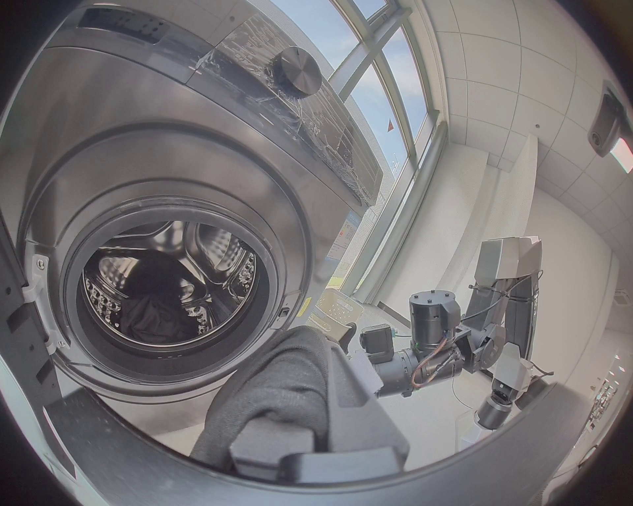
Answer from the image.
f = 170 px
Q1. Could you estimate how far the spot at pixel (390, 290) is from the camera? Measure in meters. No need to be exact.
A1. 2.16 m, roughly.

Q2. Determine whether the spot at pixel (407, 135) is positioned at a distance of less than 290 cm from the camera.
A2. yes

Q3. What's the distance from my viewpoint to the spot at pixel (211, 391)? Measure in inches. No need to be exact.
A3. It's roughly 11 in from the lens.

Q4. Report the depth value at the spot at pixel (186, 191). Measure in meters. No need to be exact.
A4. 0.13 m.

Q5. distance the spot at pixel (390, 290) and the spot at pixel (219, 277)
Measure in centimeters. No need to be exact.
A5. My estimate is 215 cm.

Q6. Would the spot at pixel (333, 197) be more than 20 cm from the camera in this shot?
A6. yes

